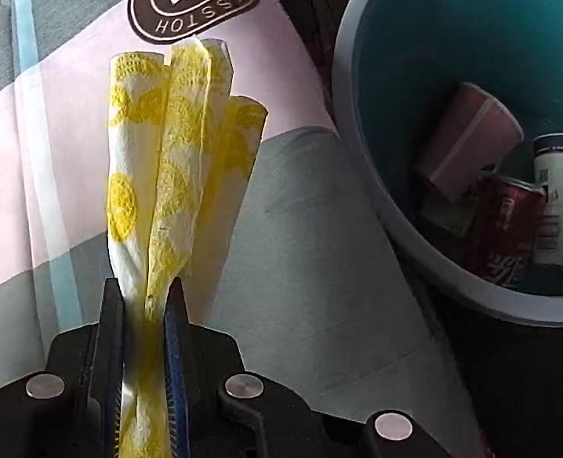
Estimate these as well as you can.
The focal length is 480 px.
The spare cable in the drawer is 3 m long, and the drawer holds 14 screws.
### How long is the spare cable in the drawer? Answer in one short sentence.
The spare cable is 3 m long.

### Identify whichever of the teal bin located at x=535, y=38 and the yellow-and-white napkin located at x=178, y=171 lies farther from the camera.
The teal bin

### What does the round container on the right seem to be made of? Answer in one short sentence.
It seems to be made of plastic.

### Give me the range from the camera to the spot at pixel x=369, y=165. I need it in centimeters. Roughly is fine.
Around 23 centimeters

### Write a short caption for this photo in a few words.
Gripper holding a patterned napkin near a bin

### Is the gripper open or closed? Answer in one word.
Closed

